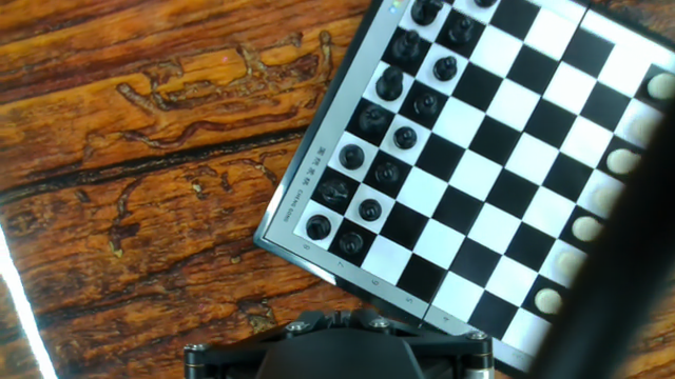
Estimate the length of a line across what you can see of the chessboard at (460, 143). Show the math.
Physical span ~ 17.4 cm
Edges: (334, 80), (606, 216)
Span in the image = sqrt((606 - 334)**2 + (216 - 80)**2) = 304 px
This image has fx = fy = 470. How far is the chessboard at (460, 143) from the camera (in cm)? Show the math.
Depth = focal length * physical span / span in the image = 470 * 17.4 / 304 = 26.9 cm
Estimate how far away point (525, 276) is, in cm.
27.6
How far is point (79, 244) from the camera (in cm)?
30.1
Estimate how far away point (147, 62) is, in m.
0.294
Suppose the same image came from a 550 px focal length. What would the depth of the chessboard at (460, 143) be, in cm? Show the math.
Depth = focal length * physical span / span in the image = 550 * 17.4 / 304 = 31.5 cm
